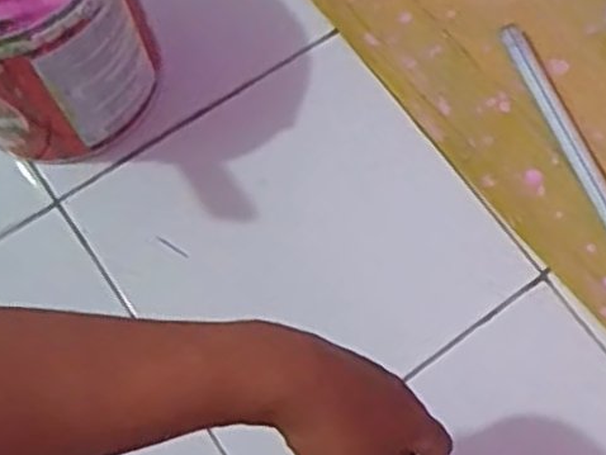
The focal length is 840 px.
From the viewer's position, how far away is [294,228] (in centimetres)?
72.8

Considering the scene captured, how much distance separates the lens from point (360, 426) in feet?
1.40

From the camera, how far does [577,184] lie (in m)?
0.72

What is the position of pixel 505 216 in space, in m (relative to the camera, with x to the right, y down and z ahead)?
(0.178, -0.010, 0.724)

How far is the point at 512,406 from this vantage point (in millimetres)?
673

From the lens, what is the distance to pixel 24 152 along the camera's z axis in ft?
2.50

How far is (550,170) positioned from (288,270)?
247 millimetres

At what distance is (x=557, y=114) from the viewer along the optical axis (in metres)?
0.75

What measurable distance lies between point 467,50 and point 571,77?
0.329ft

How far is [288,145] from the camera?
0.76 meters

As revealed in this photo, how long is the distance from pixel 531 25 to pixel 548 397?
348 mm

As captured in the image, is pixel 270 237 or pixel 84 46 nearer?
pixel 84 46

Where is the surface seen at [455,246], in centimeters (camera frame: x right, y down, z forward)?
(13.2, 1.6, 71.6)

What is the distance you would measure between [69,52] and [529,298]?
1.346 ft

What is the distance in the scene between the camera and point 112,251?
2.429ft

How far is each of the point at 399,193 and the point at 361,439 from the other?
1.104 ft

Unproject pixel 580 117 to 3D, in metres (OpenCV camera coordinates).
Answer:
(0.252, -0.100, 0.744)

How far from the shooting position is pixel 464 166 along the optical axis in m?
0.74

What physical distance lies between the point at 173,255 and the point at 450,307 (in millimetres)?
239

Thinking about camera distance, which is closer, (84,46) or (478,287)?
(84,46)
